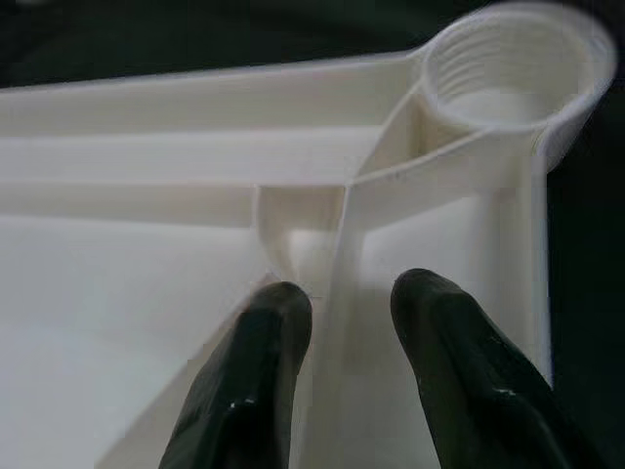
Input: Please verify whether the lens is less than 3 inches from the point at (422, 242). (yes/no)
Output: No.
Input: Now find how far the point at (300, 296) is from the socket near (507, 77). Roughly is fine. Reply in plain English.
Output: approx 4 inches
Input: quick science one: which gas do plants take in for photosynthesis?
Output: Carbon dioxide
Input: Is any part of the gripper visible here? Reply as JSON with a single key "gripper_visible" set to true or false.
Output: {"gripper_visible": true}
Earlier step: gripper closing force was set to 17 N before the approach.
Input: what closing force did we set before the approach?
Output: The closing force was set to 17 N.
Input: I need to know which of the point at (258, 343) and the point at (379, 192) is farther from the camera. Reply in plain English.
Output: The point at (379, 192) is farther.
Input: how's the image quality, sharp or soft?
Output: It's a bit soft and blurry, with little fine detail.
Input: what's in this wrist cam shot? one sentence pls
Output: Two dark gripper fingers are in front of a pale plastic part with raised ribs and a round, ridged hollow at its corner, against a dark background.
